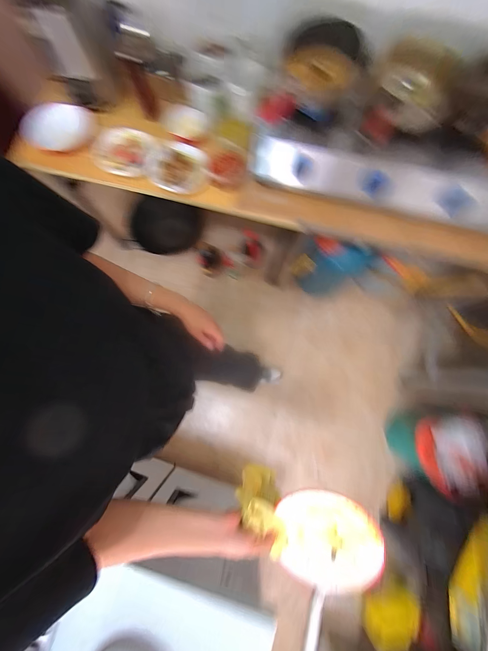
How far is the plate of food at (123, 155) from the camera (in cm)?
79.7
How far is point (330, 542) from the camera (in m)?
0.419
